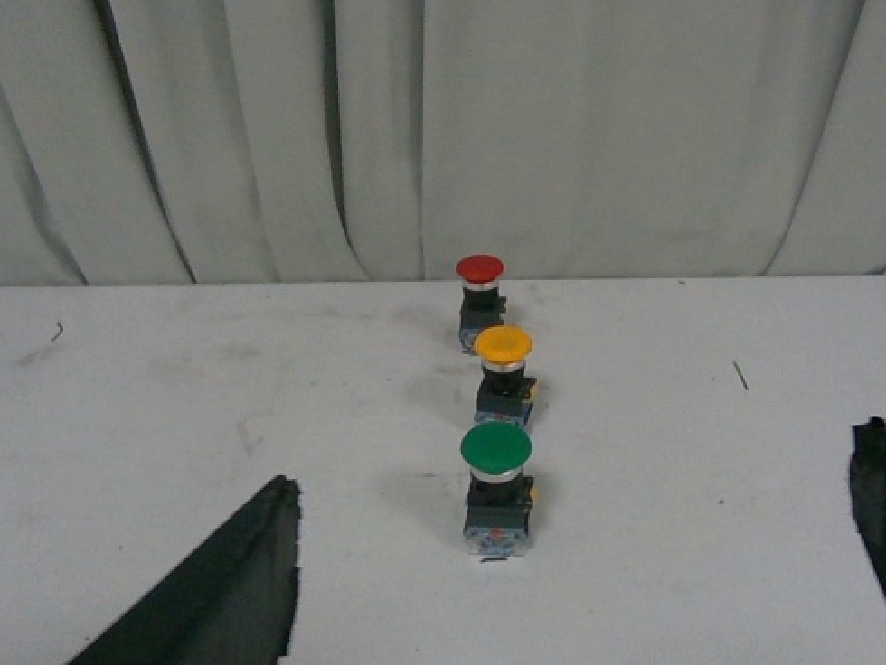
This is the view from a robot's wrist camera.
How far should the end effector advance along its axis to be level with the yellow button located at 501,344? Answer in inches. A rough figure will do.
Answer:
Approximately 13 inches.
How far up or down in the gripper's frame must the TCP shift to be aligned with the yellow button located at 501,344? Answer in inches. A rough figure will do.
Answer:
Down: 7 inches.
